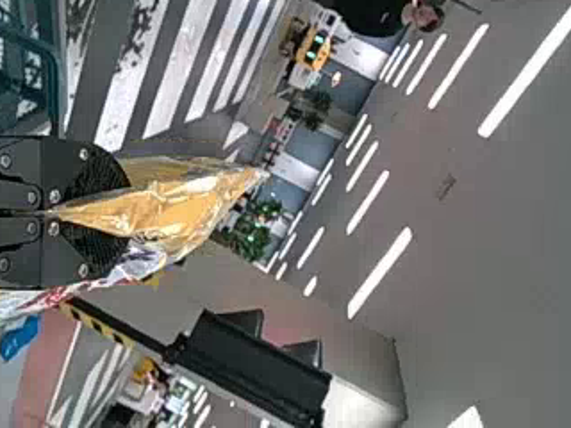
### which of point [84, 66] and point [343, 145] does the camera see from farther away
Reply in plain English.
Point [343, 145] lies farther out.

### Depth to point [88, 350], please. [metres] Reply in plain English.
4.79m or so.

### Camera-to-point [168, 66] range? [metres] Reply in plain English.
It's about 2.93m away.

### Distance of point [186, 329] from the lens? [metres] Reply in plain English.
It's 2.68m away.

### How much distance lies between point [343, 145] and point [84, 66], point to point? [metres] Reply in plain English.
Approximately 12.08m.

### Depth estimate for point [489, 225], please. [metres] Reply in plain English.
Around 2.94m.

